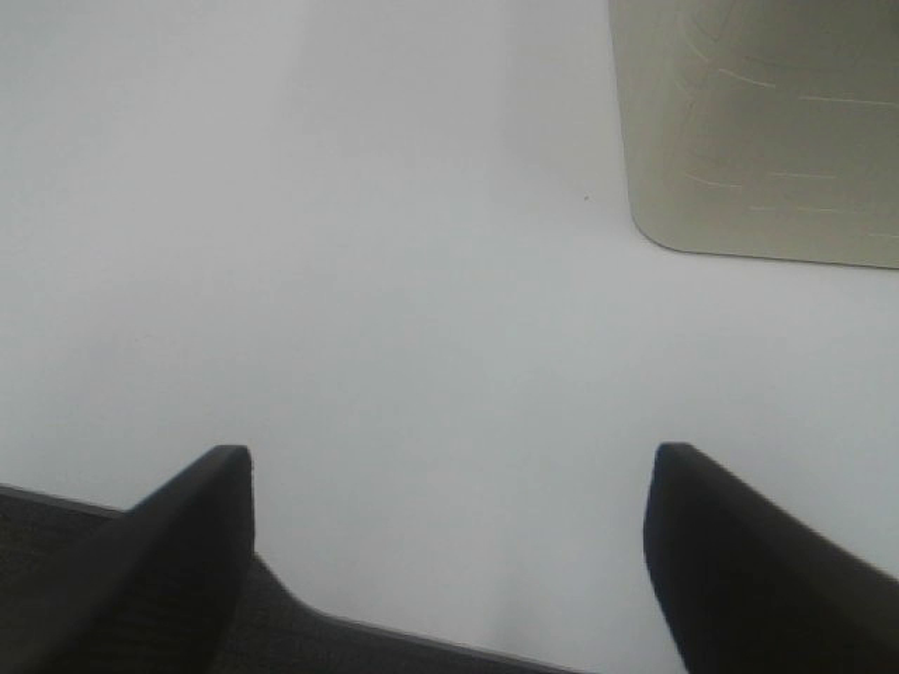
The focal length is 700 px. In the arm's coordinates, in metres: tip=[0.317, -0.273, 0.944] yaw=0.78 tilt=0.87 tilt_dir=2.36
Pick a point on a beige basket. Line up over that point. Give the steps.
Beige basket: at (759, 127)
Spot straight below the gripper: (439, 623)
Error right in the picture ≈ 0.146 m
Error up in the picture ≈ 0.203 m
Picture right, in the arm's axes = (cos(yaw), sin(yaw)) = (cos(0.78), sin(0.78)) = (0.711, 0.703)
Picture up, in the arm's axes = (-sin(yaw), cos(yaw)) = (-0.703, 0.711)
Move = error right * picture right + error up * picture up = 0.146 * (0.711, 0.703) + 0.203 * (-0.703, 0.711) = (-0.039, 0.247) m
New position = tip + move = (0.317, -0.273) + (-0.039, 0.247) = (0.278, -0.026) m
Distance to move = sqrt((-0.039)^2 + 0.247^2) = 0.250 m
Already lined up (within 0.02 m)? 0.250 >= 0.02, so no
